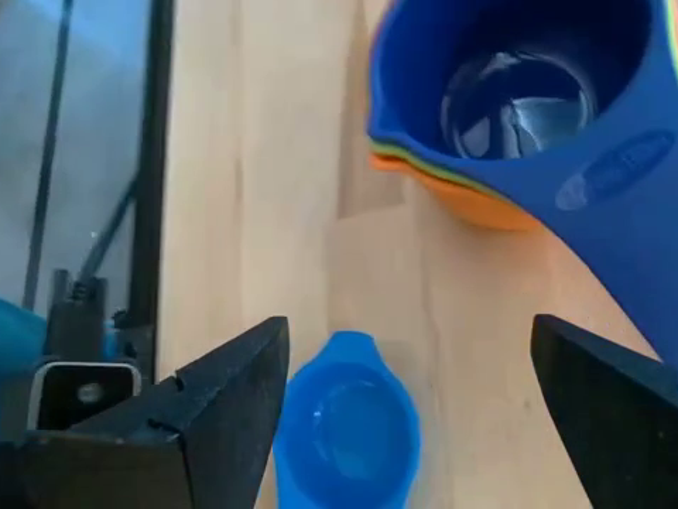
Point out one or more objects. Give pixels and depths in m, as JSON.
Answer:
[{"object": "single blue cup", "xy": [351, 433], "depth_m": 0.162}]

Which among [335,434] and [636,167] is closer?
[636,167]

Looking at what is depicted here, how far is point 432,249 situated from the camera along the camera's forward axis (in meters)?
0.178

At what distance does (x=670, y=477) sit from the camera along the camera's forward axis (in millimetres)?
61

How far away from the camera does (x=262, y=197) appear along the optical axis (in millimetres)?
225

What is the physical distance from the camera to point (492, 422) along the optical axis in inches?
6.03

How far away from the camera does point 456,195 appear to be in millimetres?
130

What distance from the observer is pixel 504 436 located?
150 mm

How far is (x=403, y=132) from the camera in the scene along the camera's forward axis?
0.415ft

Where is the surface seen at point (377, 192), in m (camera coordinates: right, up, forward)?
(0.017, 0.026, 0.196)

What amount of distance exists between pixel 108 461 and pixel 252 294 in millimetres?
167

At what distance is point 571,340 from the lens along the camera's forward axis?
8.6cm

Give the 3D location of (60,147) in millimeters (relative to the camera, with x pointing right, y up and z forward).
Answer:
(-1072, 412, 1837)

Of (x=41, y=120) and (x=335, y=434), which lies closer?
(x=335, y=434)

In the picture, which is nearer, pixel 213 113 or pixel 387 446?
pixel 387 446

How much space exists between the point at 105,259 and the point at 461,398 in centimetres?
18.4

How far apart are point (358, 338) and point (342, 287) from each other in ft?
0.123

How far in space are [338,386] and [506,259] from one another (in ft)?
0.250
